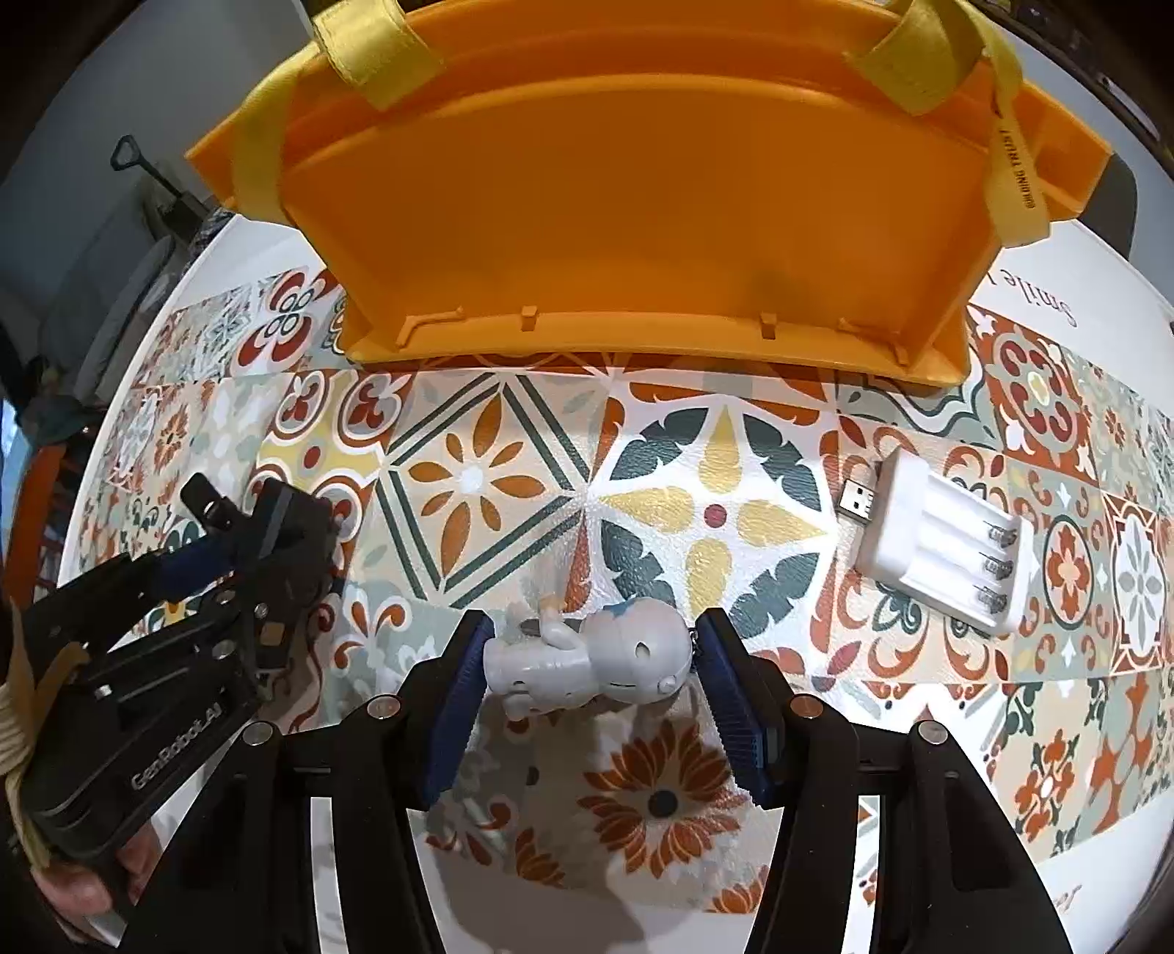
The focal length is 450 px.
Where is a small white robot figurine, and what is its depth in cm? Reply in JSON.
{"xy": [629, 650], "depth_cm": 9.7}
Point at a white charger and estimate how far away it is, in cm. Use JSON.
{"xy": [935, 541], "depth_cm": 12.9}
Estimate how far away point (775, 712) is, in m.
0.072
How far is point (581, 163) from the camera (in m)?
0.097
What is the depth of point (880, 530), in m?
0.129
